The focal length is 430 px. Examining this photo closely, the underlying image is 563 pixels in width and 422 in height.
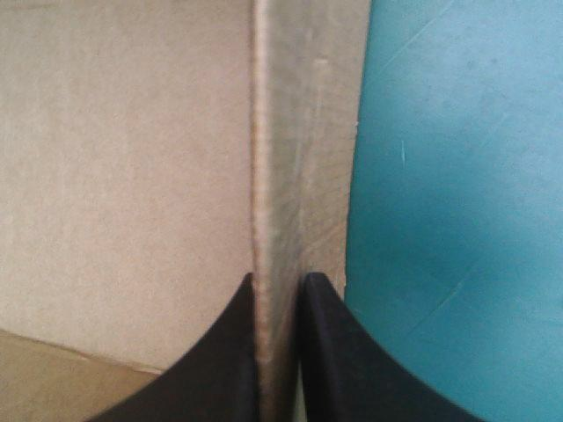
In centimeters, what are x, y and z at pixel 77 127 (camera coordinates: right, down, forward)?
(-8.8, -2.7, 18.9)

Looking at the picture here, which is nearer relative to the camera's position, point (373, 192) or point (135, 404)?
point (135, 404)

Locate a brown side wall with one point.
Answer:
(303,157)

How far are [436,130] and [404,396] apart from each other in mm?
113

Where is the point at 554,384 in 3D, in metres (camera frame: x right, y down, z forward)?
(0.097, 0.069, 0.154)

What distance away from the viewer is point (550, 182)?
0.148 meters

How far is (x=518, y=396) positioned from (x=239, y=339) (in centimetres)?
13.0

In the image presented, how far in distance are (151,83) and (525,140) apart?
0.463ft

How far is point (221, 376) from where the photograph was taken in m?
0.071

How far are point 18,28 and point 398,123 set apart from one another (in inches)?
6.69

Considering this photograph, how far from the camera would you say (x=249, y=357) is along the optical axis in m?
0.078

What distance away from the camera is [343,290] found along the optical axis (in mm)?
173

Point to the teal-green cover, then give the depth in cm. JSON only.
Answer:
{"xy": [457, 176], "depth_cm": 15.8}

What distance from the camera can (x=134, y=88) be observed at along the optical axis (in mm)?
180

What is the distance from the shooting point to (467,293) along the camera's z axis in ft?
0.531

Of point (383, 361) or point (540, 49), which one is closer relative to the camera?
point (383, 361)

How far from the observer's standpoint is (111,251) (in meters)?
0.199

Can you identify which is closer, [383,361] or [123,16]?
[383,361]

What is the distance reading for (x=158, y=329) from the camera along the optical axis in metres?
0.194
